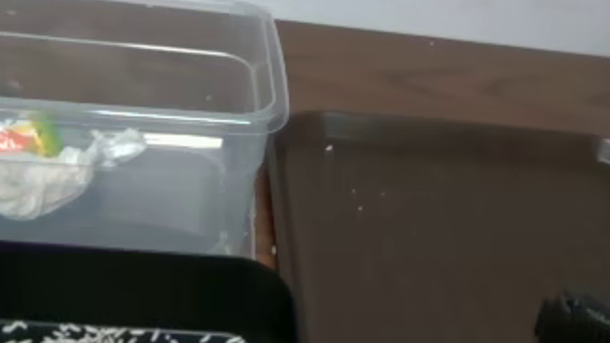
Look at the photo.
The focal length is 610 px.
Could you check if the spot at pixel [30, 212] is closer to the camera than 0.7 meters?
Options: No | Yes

Yes

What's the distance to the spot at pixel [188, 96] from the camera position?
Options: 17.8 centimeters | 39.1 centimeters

39.1 centimeters

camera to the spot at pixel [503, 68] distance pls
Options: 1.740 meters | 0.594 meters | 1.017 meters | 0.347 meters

0.594 meters

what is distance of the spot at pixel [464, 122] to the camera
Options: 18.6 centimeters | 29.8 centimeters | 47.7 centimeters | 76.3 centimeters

47.7 centimeters

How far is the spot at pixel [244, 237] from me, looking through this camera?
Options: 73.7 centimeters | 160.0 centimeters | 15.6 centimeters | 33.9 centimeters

33.9 centimeters

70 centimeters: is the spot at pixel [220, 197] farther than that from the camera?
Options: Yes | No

No

